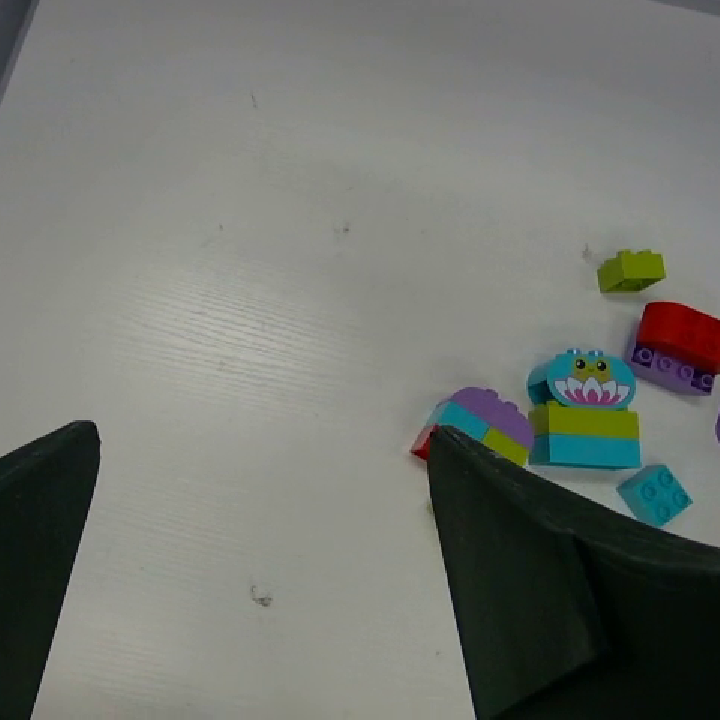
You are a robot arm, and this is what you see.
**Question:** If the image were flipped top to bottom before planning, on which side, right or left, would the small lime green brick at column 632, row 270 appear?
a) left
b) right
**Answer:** b

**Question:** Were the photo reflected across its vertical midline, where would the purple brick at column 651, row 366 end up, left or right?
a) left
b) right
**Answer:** a

